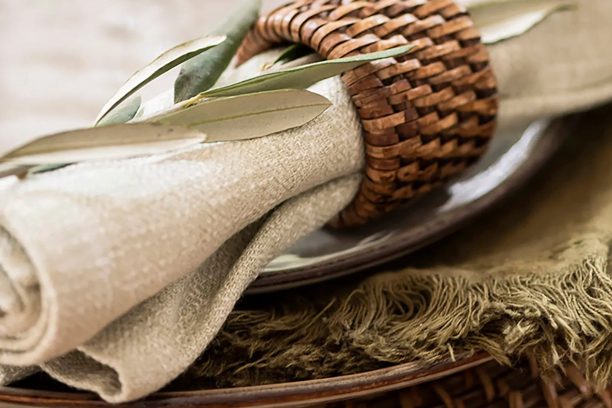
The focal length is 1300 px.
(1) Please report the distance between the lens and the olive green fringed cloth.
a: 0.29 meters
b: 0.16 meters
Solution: a
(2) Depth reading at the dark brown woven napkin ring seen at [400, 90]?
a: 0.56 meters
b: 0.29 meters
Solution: b
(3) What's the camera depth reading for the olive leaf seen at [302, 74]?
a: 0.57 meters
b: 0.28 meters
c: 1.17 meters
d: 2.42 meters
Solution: b
